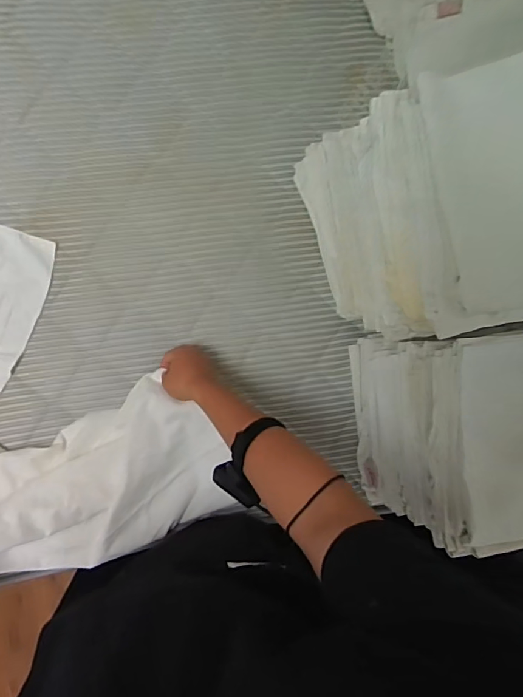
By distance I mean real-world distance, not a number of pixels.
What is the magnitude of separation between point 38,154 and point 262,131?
1.190 feet

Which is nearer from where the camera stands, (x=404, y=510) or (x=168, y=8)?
(x=404, y=510)

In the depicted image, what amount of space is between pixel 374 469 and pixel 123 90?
2.435 feet

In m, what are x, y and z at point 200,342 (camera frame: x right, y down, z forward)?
(-0.104, -0.007, 0.821)

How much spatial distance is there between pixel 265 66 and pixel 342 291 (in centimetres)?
38.6

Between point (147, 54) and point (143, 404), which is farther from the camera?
point (147, 54)

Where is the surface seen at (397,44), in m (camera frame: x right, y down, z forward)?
(0.209, -0.466, 0.827)

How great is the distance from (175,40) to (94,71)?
0.140 m

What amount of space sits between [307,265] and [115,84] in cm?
42.4

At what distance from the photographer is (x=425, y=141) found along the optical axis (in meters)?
0.564

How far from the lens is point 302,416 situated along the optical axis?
0.837m

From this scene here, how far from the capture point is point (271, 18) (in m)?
0.844

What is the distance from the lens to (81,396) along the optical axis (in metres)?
0.768

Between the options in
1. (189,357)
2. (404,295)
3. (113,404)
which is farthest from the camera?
(113,404)

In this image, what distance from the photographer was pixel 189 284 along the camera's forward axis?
0.825 metres

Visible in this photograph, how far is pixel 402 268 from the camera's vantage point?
0.603 m

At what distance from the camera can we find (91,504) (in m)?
0.694

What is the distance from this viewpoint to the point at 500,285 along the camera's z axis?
584 millimetres

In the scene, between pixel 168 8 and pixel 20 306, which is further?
pixel 168 8

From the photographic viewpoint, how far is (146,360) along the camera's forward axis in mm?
795

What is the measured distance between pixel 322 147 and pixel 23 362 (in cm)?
57.9

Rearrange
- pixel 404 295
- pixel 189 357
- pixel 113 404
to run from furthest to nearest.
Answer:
pixel 113 404
pixel 189 357
pixel 404 295

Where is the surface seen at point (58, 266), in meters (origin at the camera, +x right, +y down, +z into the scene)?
(-0.329, -0.128, 0.784)
